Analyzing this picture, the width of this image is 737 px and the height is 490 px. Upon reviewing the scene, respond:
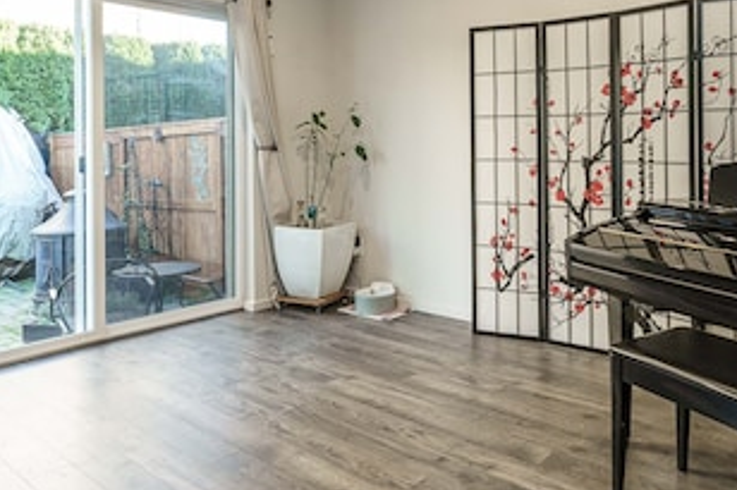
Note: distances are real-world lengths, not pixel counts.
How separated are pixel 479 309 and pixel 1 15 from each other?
3.04m

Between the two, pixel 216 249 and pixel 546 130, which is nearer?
pixel 546 130

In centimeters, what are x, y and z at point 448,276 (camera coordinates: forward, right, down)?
(419, 56, 19)

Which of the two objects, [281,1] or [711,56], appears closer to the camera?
[711,56]

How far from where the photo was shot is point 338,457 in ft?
8.28

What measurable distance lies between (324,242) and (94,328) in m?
1.35

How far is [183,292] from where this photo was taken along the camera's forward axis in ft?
14.8

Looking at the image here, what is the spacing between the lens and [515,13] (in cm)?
352

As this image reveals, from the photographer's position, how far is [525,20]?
11.4 feet

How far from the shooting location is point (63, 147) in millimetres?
3907

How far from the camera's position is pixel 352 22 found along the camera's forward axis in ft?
15.1

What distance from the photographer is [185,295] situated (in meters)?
4.53

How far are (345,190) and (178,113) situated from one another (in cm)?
126

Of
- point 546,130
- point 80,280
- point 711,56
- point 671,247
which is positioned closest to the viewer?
point 671,247

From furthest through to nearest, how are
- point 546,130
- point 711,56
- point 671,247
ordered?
point 546,130 → point 711,56 → point 671,247

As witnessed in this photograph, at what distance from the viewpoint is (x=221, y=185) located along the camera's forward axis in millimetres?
4588

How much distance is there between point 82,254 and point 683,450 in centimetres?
336

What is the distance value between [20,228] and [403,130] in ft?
7.25

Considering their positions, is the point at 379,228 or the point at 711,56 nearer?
the point at 711,56

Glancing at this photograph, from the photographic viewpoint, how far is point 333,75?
4848mm

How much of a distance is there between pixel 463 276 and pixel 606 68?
1.65 meters

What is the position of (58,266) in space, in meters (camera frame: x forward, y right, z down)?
(4.03, -1.65, 0.07)

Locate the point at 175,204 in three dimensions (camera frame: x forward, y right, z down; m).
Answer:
(4.40, -1.17, -0.31)
